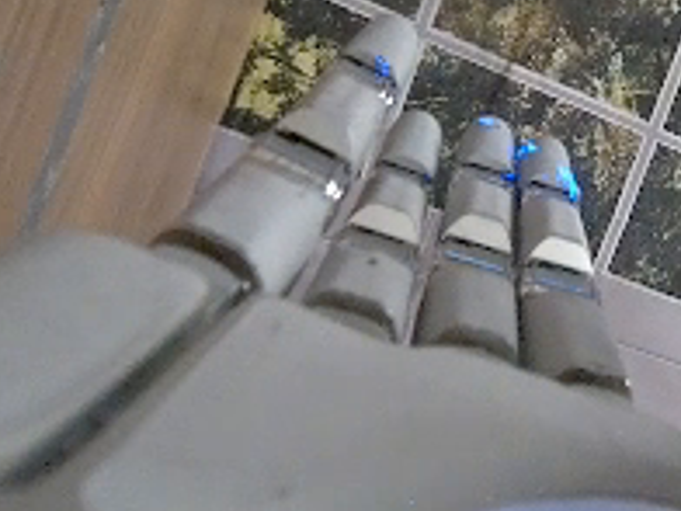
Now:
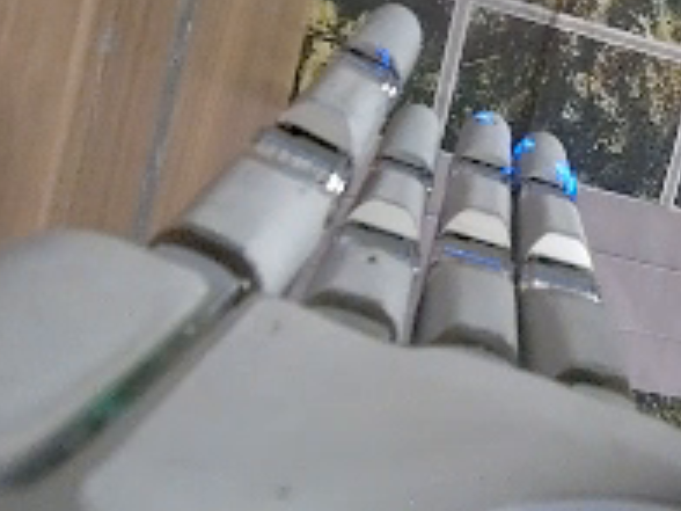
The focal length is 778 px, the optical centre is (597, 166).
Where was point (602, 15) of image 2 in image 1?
[557, 72]
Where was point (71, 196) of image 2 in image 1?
out of view
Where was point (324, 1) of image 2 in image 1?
[274, 19]
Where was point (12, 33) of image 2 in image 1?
out of view
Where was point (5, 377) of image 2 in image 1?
on the gripper
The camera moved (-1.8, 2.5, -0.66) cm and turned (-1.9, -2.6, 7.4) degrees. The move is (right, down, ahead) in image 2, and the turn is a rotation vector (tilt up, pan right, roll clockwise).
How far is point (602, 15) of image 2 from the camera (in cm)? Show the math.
Same point in image 1: (557, 72)
Lens distortion: small, but non-square pixels can throw off triangulation
Depth ≈ 61.4 cm
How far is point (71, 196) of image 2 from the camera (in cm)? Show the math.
Same point in image 1: out of view, so can't triangulate
Depth ≈ 26.1 cm
